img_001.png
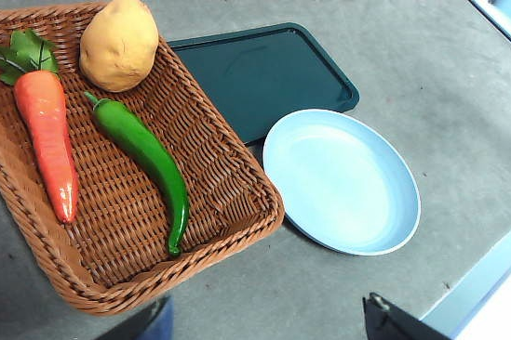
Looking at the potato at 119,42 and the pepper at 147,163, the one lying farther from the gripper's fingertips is the potato.
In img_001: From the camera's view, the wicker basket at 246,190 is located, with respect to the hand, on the left.
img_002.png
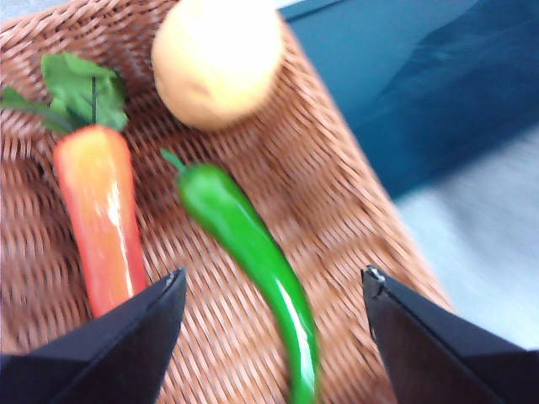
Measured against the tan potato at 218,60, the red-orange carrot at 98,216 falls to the left in the image.
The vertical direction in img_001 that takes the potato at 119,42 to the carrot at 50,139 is down.
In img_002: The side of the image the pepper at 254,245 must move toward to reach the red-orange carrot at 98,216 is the left.
